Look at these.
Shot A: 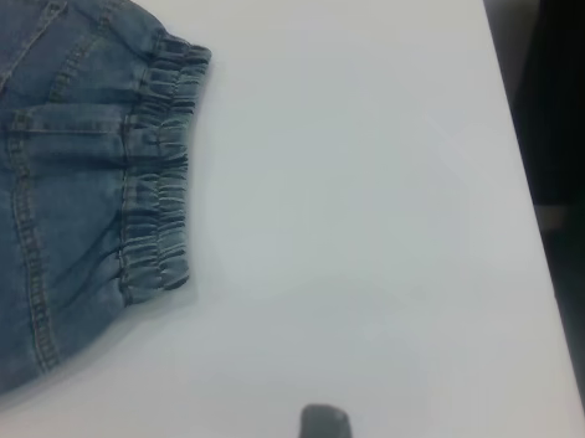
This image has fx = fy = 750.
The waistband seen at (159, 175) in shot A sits 513 millimetres from the camera.
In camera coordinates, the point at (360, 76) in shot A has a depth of 595 millimetres.
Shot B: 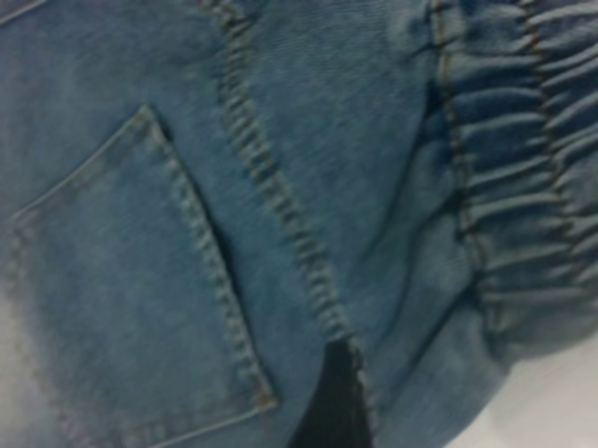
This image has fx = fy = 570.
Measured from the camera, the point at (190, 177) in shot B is 202 millimetres away.
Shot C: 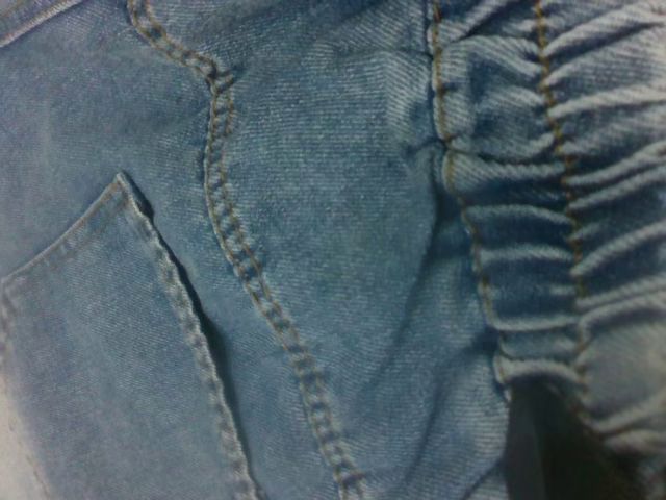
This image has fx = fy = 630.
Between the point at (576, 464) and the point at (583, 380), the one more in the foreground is the point at (576, 464).
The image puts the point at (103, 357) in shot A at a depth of 448 millimetres.
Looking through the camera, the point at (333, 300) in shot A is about 476 millimetres away.
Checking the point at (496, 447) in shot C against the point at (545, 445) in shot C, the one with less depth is the point at (545, 445) in shot C.
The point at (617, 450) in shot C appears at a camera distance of 97 millimetres.
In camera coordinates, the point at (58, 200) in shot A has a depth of 491 millimetres.
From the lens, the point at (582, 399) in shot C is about 112 millimetres away.
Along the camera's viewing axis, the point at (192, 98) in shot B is 198 millimetres out.
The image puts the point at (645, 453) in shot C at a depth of 94 millimetres.
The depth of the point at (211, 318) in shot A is 466 millimetres.
